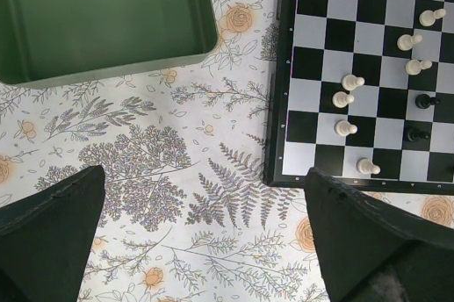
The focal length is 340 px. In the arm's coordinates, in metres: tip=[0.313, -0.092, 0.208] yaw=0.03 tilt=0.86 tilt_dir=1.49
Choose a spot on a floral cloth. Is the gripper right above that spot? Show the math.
Floral cloth: at (204, 251)
Spot straight below the gripper: (179, 146)
Gap right in the image ≈ 0.027 m
Gap up in the image ≈ -0.108 m
Image right, in the arm's axes = (cos(yaw), sin(yaw)) = (cos(0.03), sin(0.03)) = (1.000, 0.030)
Image up, in the arm's axes = (-sin(yaw), cos(yaw)) = (-0.030, 1.000)
Move = gap right × image right + gap up × image up = 0.027 × (1.000, 0.030) + (-0.108) × (-0.030, 1.000) = (0.030, -0.107) m
Target = tip + move = (0.313, -0.092) + (0.030, -0.107) = (0.343, -0.199) m
Length of the move = √(0.030² + (-0.107)²) = 0.111 m
Lined up (within 0.02 m)? 0.111 ≥ 0.02, so no
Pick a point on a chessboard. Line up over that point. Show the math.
Chessboard: at (344, 14)
Spot straight below the gripper: (179, 146)
Gap right in the image ≈ 0.162 m
Gap up in the image ≈ 0.135 m
Image right, in the arm's axes = (cos(yaw), sin(yaw)) = (cos(0.03), sin(0.03)) = (1.000, 0.030)
Image up, in the arm's axes = (-sin(yaw), cos(yaw)) = (-0.030, 1.000)
Move = gap right × image right + gap up × image up = 0.162 × (1.000, 0.030) + 0.135 × (-0.030, 1.000) = (0.158, 0.140) m
Target = tip + move = (0.313, -0.092) + (0.158, 0.140) = (0.471, 0.048) m
Length of the move = √(0.158² + 0.140²) = 0.211 m
Lined up before moving (within 0.02 m)? 0.211 ≥ 0.02, so no
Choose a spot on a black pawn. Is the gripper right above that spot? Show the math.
Black pawn: at (422, 100)
Spot straight below the gripper: (179, 146)
Gap right in the image ≈ 0.251 m
Gap up in the image ≈ 0.052 m
Image right, in the arm's axes = (cos(yaw), sin(yaw)) = (cos(0.03), sin(0.03)) = (1.000, 0.030)
Image up, in the arm's axes = (-sin(yaw), cos(yaw)) = (-0.030, 1.000)
Move = gap right × image right + gap up × image up = 0.251 × (1.000, 0.030) + 0.052 × (-0.030, 1.000) = (0.249, 0.060) m
Target = tip + move = (0.313, -0.092) + (0.249, 0.060) = (0.562, -0.032) m
Length of the move = √(0.249² + 0.060²) = 0.256 m
Lined up (within 0.02 m)? 0.256 ≥ 0.02, so no
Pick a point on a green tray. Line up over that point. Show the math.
Green tray: at (56, 33)
Spot straight below the gripper: (179, 146)
Gap right in the image ≈ -0.119 m
Gap up in the image ≈ 0.108 m
Image right, in the arm's axes = (cos(yaw), sin(yaw)) = (cos(0.03), sin(0.03)) = (1.000, 0.030)
Image up, in the arm's axes = (-sin(yaw), cos(yaw)) = (-0.030, 1.000)
Move = gap right × image right + gap up × image up = -0.119 × (1.000, 0.030) + 0.108 × (-0.030, 1.000) = (-0.122, 0.104) m
Target = tip + move = (0.313, -0.092) + (-0.122, 0.104) = (0.191, 0.012) m
Length of the move = √((-0.122)² + 0.104²) = 0.160 m
Lined up before moving (within 0.02 m)? 0.160 ≥ 0.02, so no
